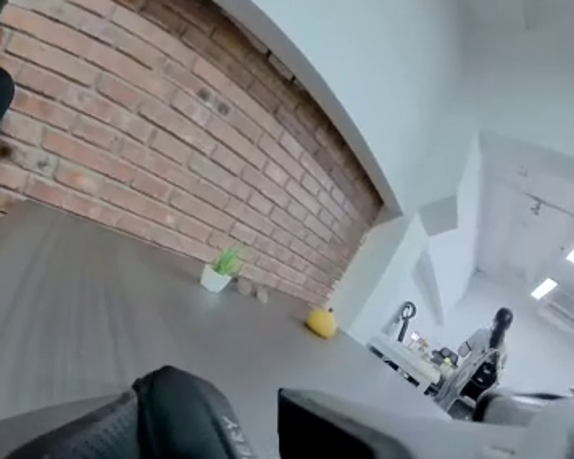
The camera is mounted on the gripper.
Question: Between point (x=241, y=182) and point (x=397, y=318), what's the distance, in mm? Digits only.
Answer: 2489

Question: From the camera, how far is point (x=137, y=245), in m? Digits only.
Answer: 0.527

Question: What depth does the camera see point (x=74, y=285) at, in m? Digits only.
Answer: 0.220

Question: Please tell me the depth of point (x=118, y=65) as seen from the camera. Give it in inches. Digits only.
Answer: 17.7

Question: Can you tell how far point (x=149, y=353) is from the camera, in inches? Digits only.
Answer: 8.0

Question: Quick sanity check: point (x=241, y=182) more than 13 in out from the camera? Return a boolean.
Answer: true

